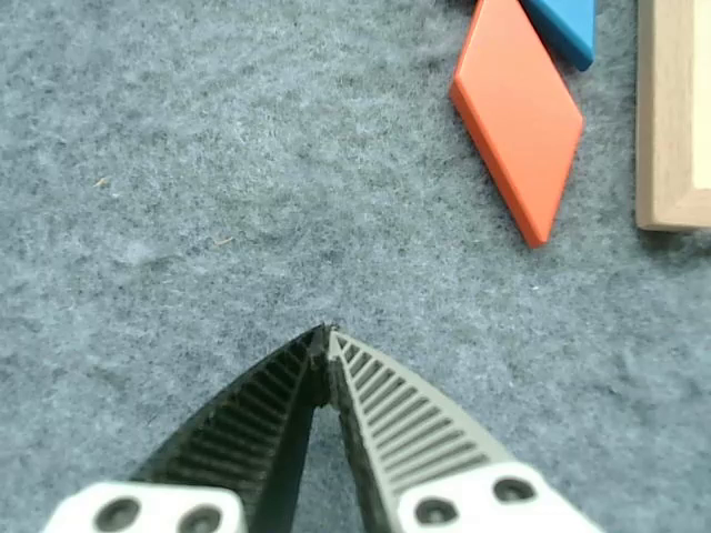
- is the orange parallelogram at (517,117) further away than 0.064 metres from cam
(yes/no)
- Yes
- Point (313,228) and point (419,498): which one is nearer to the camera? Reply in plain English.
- Point (419,498), by the look of it.
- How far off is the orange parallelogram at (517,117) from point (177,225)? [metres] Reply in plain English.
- It comes to 0.095 metres.
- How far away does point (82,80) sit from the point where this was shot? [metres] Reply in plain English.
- The depth is 0.147 metres.
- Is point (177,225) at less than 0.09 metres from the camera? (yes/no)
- No
